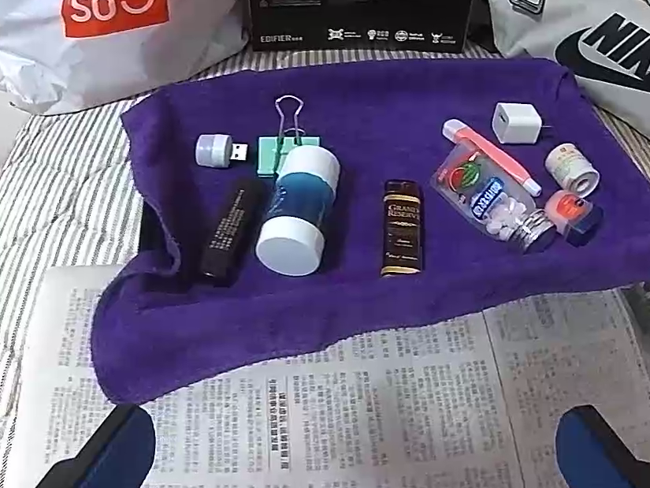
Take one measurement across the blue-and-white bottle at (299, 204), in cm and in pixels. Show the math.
Real span ≈ 3.4 cm
Edges: (272, 198), (331, 212)
Span in the image = sqrt((331 - 272)^2 + (212 - 198)^2) = 61 px
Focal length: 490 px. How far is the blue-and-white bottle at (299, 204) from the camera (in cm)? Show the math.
Depth = focal length * real span / span in the image = 490 * 3.4 / 61 = 27.3 cm
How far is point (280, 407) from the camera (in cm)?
23.2
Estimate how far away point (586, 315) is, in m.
0.269
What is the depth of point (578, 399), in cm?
23.8
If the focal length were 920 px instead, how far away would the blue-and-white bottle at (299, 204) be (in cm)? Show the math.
Depth = focal length * real span / span in the image = 920 * 3.4 / 61 = 51.3 cm
